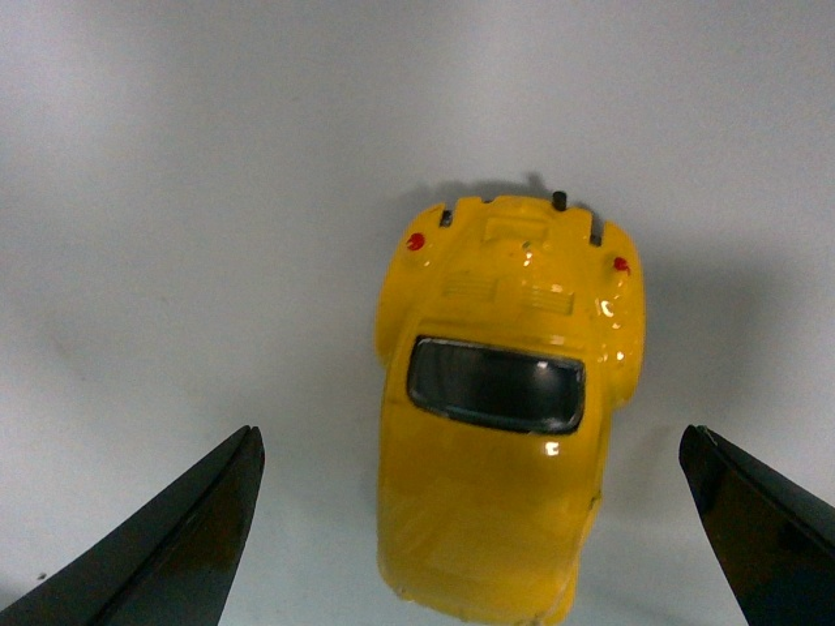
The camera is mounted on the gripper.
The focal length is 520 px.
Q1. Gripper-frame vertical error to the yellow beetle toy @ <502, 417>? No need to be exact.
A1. 2 centimeters up relative to the gripper axis.

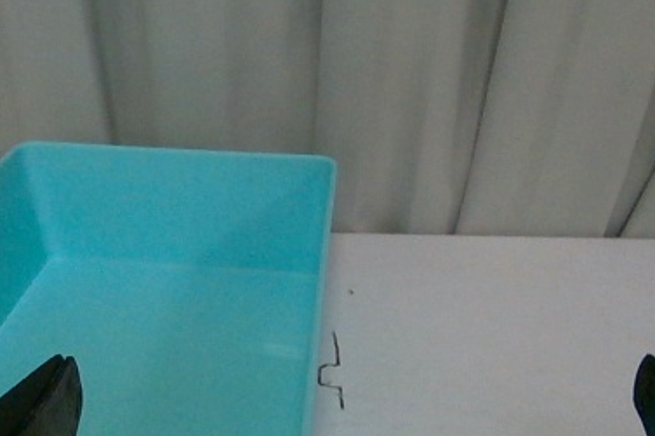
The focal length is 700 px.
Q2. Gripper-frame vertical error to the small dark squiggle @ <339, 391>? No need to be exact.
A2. 25 centimeters down relative to the gripper axis.

